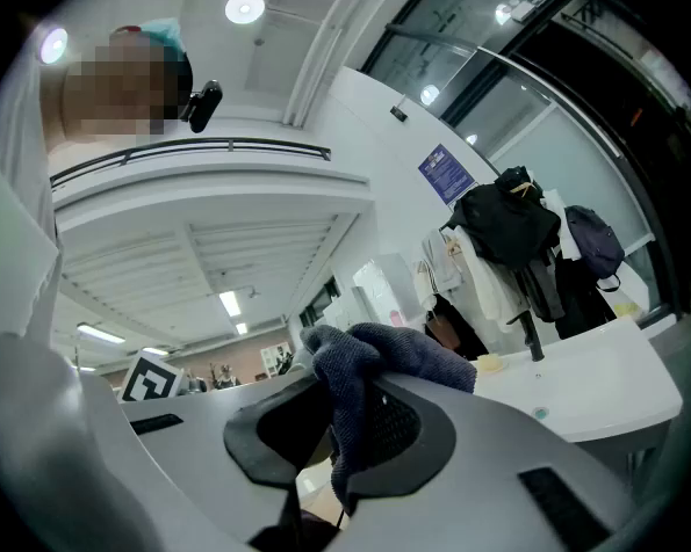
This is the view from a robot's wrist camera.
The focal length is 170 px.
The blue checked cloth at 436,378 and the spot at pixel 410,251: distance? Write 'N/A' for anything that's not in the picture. N/A
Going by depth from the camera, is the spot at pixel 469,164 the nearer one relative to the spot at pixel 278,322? yes
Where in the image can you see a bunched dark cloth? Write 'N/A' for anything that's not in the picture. 373,362
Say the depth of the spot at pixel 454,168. It's about 1.1 m away.
